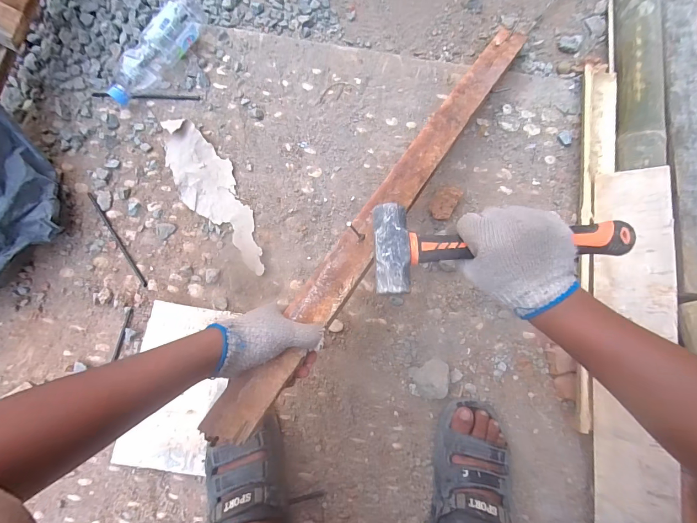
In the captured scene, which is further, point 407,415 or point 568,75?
point 568,75

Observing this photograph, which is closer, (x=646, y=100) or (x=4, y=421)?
(x=4, y=421)

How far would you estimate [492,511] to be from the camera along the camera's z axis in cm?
45.4

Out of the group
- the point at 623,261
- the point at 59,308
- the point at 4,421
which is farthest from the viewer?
the point at 59,308

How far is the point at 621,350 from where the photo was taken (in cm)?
29.3

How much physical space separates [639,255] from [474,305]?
259mm

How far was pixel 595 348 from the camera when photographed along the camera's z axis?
30.6 centimetres

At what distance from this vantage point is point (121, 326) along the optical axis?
1.936ft

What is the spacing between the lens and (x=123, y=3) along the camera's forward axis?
0.670 meters

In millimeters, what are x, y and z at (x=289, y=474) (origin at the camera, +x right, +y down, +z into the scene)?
(-97, 348, 542)

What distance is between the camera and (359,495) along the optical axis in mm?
537

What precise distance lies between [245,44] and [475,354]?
2.422ft

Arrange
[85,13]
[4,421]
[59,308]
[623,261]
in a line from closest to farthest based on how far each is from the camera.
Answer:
[4,421] → [623,261] → [59,308] → [85,13]

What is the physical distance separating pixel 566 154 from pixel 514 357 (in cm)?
39.2

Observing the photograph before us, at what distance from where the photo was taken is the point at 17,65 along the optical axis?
2.114 ft

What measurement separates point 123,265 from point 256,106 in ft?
1.265

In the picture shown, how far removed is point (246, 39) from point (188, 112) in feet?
0.622

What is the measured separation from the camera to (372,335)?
58.3cm

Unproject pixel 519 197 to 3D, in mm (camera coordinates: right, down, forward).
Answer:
(319, -119, 617)

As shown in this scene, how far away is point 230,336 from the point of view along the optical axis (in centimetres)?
35.3

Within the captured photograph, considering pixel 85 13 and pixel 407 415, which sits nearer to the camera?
pixel 407 415

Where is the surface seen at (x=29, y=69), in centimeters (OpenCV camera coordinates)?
(-62.1, -37.4, 64.5)

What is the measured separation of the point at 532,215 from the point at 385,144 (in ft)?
1.188
